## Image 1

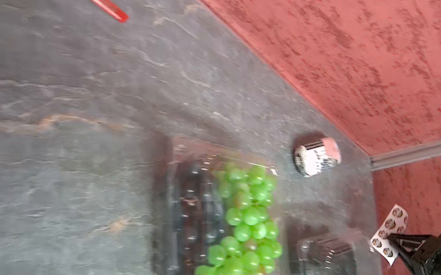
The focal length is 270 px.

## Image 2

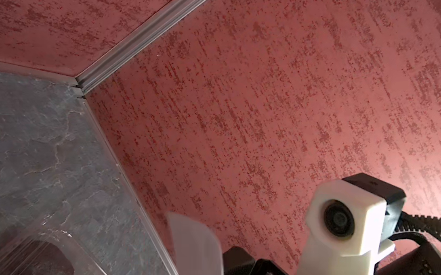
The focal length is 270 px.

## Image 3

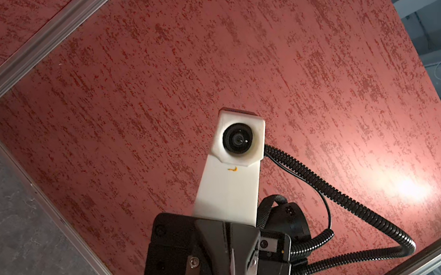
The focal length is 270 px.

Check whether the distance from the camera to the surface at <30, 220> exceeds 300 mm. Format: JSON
{"value": true}

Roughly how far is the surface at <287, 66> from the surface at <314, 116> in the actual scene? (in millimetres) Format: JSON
{"value_mm": 137}

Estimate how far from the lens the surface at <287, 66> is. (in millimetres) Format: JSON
{"value_mm": 700}

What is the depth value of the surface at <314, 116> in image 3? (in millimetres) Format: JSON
{"value_mm": 709}

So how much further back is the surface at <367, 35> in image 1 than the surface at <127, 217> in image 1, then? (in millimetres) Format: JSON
{"value_mm": 230}

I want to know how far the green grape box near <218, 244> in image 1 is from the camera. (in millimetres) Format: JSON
{"value_mm": 264}

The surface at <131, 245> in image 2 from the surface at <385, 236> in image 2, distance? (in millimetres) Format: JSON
{"value_mm": 551}

